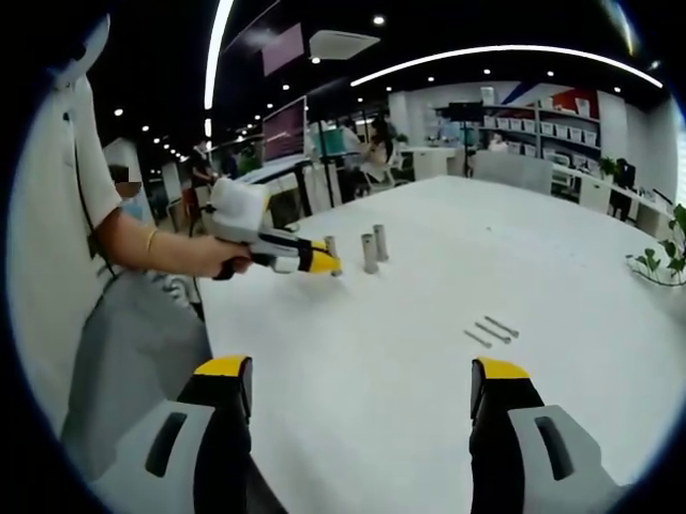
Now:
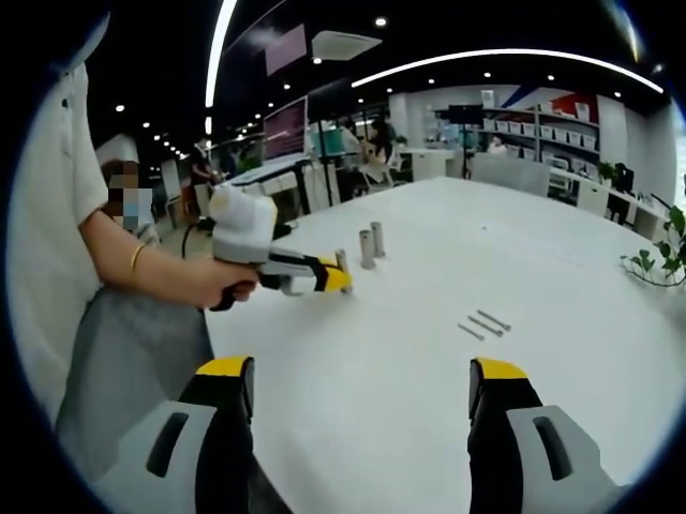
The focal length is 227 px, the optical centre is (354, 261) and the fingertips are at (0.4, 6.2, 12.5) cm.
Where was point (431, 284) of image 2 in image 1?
[435, 287]
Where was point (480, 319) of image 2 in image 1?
[488, 326]
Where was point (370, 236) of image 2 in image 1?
[372, 239]
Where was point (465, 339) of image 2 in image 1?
[471, 345]
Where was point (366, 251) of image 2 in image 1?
[368, 255]
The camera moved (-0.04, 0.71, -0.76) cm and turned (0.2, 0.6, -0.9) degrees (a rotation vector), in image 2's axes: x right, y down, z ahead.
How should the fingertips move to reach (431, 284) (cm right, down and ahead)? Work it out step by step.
In image 1: (435, 287)
Lens distortion: small
With the camera's turn undone = (435, 287) rotated by (-0.2, -0.6, 0.9) degrees = (432, 289)
Parallax in y = 289 - 284 = 5 px, too small to triangulate
Depth by eye ≈ 32.8 cm
Right of the camera ≈ 11.6 cm
Down from the camera ≈ 3.5 cm
From the fingertips = (right, down, depth) - fingertips = (11.6, 3.5, 32.8) - (0.4, 6.2, 12.5) = (11.2, -2.7, 20.3) cm
Between the fingers? no
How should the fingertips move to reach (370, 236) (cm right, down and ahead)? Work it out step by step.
In image 1: (372, 239)
Lens distortion: small
With the camera's turn undone = (372, 239) rotated by (-0.2, -0.6, 0.9) degrees = (370, 240)
Parallax in y = 240 - 236 = 4 px, too small to triangulate
Depth by eye ≈ 36.5 cm
Right of the camera = (x - centre x) * depth / focal length = (370 - 354) * 36.5 / 227 = 2.6 cm
Down from the camera = (y - centre y) * depth / focal length = (236 - 261) * 36.5 / 227 = -4.0 cm
From the fingertips = (right, down, depth) - fingertips = (2.6, -4.0, 36.5) - (0.4, 6.2, 12.5) = (2.2, -10.2, 24.0) cm
Between the fingers? no
